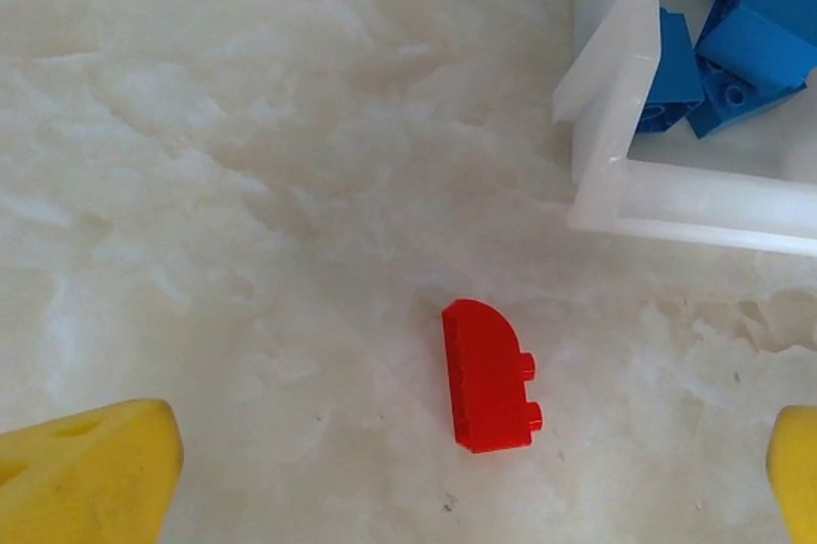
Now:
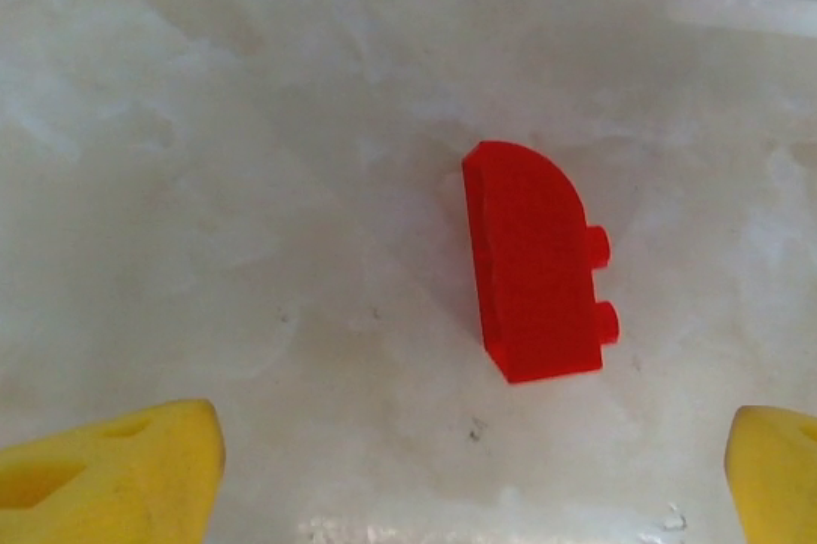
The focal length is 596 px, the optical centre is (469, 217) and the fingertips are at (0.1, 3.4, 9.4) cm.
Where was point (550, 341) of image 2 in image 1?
[498, 425]
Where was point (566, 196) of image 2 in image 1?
[507, 333]
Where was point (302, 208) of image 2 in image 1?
[335, 342]
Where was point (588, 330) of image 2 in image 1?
[522, 420]
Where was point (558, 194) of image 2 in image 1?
[502, 332]
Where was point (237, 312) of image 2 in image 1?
[287, 413]
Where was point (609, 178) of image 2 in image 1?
[538, 324]
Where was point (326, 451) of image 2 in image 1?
[342, 518]
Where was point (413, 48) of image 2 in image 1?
[412, 239]
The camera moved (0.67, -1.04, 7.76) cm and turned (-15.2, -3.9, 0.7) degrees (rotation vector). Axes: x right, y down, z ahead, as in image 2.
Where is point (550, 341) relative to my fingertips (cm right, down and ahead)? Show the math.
In image 1: (498, 425)
Lens distortion: small
With the camera's turn undone = (498, 425) rotated by (15.2, 3.9, -0.7) degrees = (538, 259)
Parallax in y = 259 − 341 = -82 px
Pixels from centre = 259 − 217 = 42 px
Depth = (focal length × move down − pixels from centre × move ahead) ÷ parallax = (596 × (-1.04) − 42 × 7.76) ÷ (-82) = (-619.84 − 325.92) ÷ (-82) = -945.76 ÷ (-82) = 11.5 cm
Right of the camera = (x − centre x) × depth ÷ focal length = (550 − 469) × 11.5 ÷ 596 = 1.6 cm
Down from the camera = (y − centre y) × depth ÷ focal length = (341 − 217) × 11.5 ÷ 596 = 2.4 cm
From the fingertips = (right, down, depth) − fingertips = (1.6, 2.4, 11.5) − (0.1, 3.4, 9.4) = (1.5, -1.0, 2.1) cm
Would the fingertips close on that exact spot? no
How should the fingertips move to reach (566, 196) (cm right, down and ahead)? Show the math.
In image 1: (507, 333)
Lens distortion: small
With the camera's turn undone = (507, 333) rotated by (15.2, 3.9, -0.7) degrees = (548, 173)
Parallax in y = 173 − 196 = -23 px
Pixels from centre = 173 − 217 = -44 px
Depth = (focal length × move down − pixels from centre × move ahead) ÷ parallax = (596 × (-1.04) − (-44) × 7.76) ÷ (-23) = (-619.84 − (-341.44)) ÷ (-23) = -278.4 ÷ (-23) = 12.1 cm
Right of the camera = (x − centre x) × depth ÷ focal length = (566 − 469) × 12.1 ÷ 596 = 2.0 cm
Down from the camera = (y − centre y) × depth ÷ focal length = (196 − 217) × 12.1 ÷ 596 = -0.4 cm
From the fingertips = (right, down, depth) − fingertips = (2.0, -0.4, 12.1) − (0.1, 3.4, 9.4) = (1.9, -3.8, 2.7) cm
Would the fingertips close on that exact spot? no
